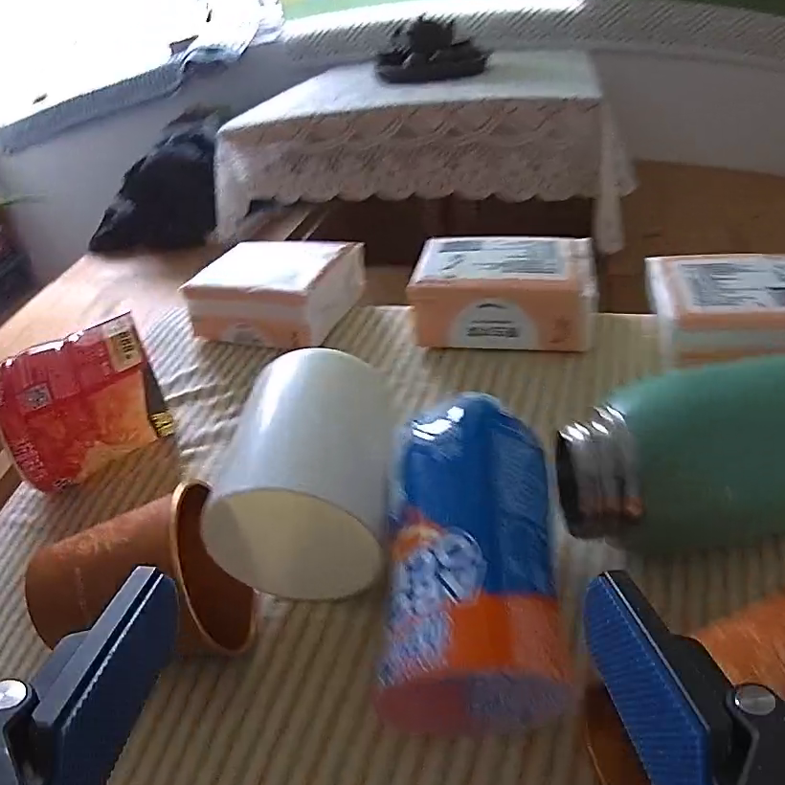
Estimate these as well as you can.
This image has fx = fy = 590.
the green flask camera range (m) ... 0.195
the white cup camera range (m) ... 0.214
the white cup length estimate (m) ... 0.111
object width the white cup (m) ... 0.065
